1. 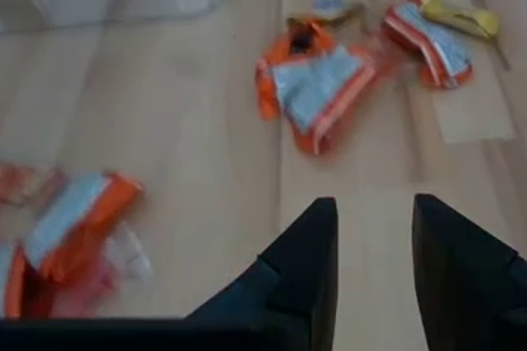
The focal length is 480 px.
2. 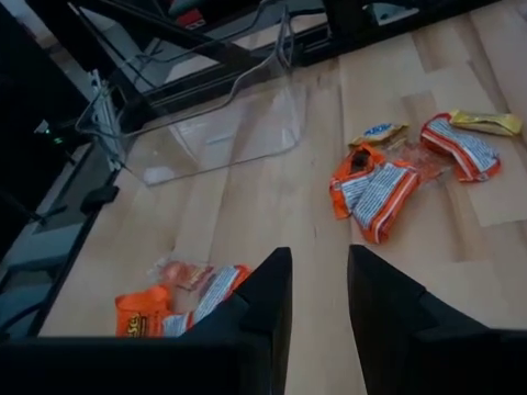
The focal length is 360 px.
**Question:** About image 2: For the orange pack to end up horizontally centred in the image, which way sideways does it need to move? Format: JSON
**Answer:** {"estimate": "left"}

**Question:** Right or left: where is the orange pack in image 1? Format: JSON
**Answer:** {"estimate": "left"}

